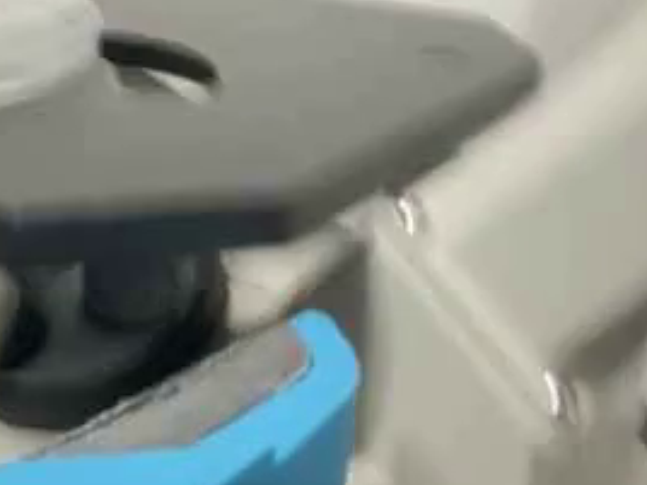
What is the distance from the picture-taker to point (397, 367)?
224 mm

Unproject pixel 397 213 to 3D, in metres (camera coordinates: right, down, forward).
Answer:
(0.015, -0.006, 0.221)

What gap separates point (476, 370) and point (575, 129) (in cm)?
5.0

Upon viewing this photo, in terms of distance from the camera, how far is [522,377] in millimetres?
211

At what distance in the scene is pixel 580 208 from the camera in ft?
0.670

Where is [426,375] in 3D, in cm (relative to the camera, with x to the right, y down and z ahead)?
(2.0, 2.7, 21.9)

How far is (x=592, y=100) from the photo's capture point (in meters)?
0.203

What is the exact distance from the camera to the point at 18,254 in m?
0.177

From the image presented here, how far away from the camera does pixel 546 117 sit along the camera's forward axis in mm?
210

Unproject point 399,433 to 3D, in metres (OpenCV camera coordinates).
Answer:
(0.016, 0.040, 0.228)

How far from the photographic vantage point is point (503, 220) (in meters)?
0.211

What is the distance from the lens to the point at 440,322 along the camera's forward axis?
21.3 centimetres

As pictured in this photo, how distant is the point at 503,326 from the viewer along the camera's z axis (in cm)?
21.6
